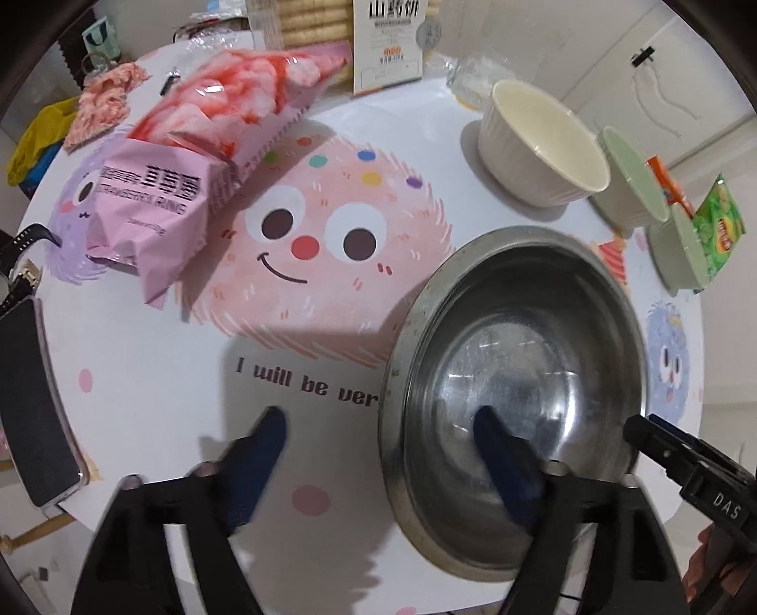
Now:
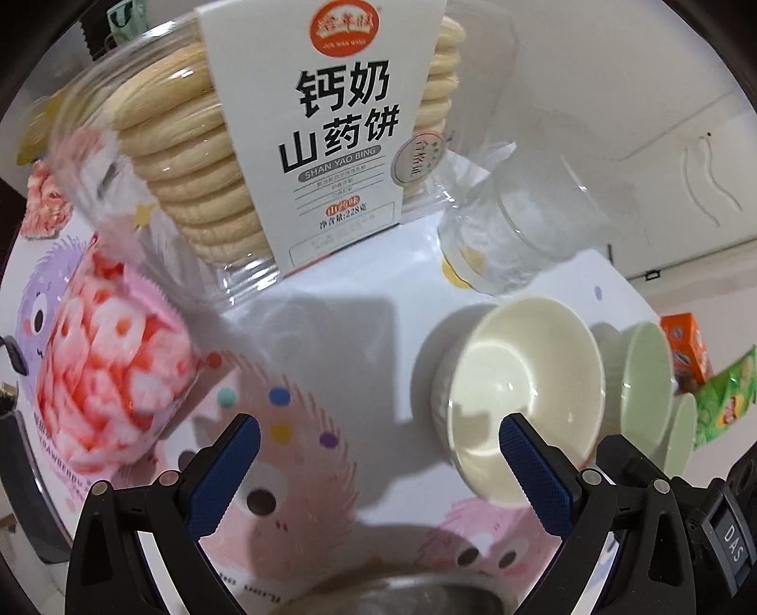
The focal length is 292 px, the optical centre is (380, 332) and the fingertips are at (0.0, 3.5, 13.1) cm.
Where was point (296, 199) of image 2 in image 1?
[371, 36]
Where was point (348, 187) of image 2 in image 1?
[395, 39]
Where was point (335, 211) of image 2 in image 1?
[388, 53]
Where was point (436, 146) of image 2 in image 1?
[436, 31]
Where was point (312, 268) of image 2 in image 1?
[371, 96]
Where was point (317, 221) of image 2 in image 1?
[378, 57]
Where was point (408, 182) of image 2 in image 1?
[424, 48]
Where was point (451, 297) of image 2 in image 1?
[470, 113]
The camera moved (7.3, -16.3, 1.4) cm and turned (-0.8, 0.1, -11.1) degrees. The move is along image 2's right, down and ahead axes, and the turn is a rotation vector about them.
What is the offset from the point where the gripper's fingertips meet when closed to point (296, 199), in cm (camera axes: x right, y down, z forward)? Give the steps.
Same point in image 1: (371, 36)
Lens distortion: too large to triangulate
Estimated depth ≈ 11.3 cm
Right of the camera ≈ -3.6 cm
Down from the camera ≈ -5.8 cm
Offset = (right, down, depth) - fingertips = (-3.6, -5.8, 11.3) - (0.0, 3.5, 13.1) = (-3.6, -9.3, -1.8) cm
Between the fingers? no
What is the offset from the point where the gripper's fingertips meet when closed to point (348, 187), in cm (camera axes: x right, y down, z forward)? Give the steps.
Same point in image 1: (395, 39)
Lens distortion: too large to triangulate
Estimated depth ≈ 12.6 cm
Right of the camera ≈ -1.5 cm
Down from the camera ≈ -6.9 cm
Offset = (right, down, depth) - fingertips = (-1.5, -6.9, 12.6) - (0.0, 3.5, 13.1) = (-1.5, -10.4, -0.5) cm
Between the fingers? no
